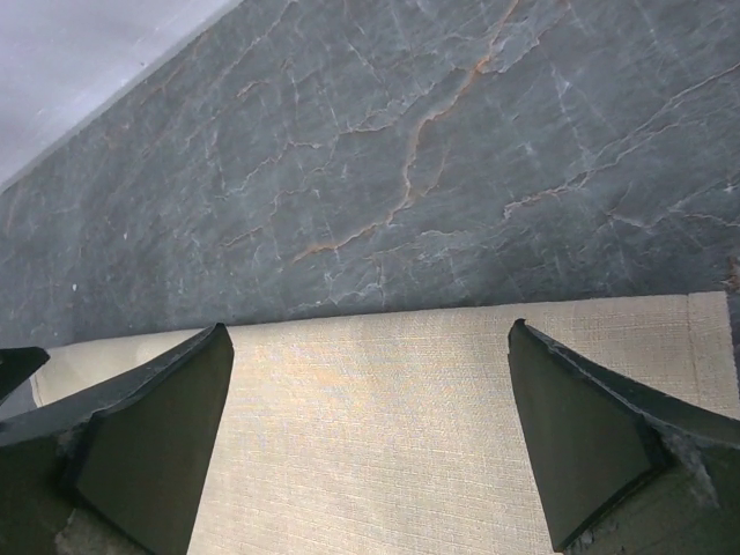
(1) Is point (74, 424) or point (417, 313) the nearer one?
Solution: Point (74, 424)
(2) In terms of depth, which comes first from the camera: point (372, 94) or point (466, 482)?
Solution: Point (466, 482)
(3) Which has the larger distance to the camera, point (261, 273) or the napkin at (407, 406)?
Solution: Point (261, 273)
